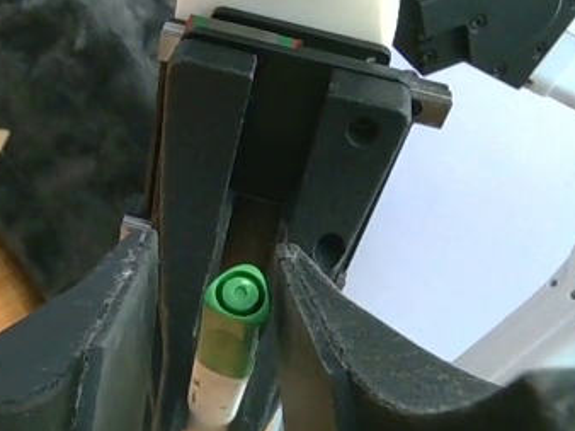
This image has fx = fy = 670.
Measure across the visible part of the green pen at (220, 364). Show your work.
True span ≈ 1.4 cm
Endpoints: (194, 360), (251, 369)
Apparent span = √((251 − 194)² + (369 − 360)²) = 58 px
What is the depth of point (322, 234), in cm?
17.3
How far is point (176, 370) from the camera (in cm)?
17.6
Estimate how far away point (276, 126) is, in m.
0.18
